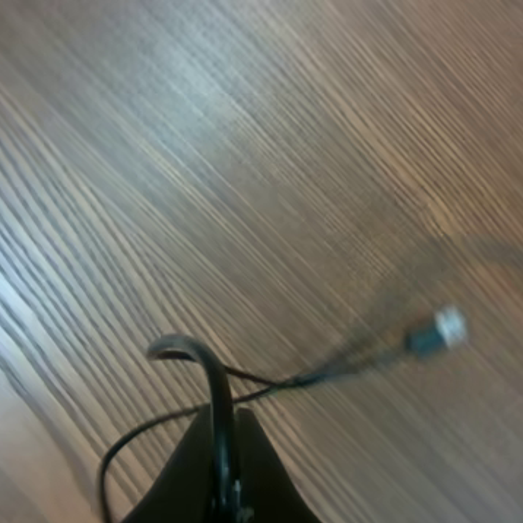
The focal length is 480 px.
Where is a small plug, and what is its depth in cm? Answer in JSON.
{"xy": [440, 333], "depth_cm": 24.8}
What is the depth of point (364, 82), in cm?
24.4
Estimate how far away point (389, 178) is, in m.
0.24
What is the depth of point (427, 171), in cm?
24.3
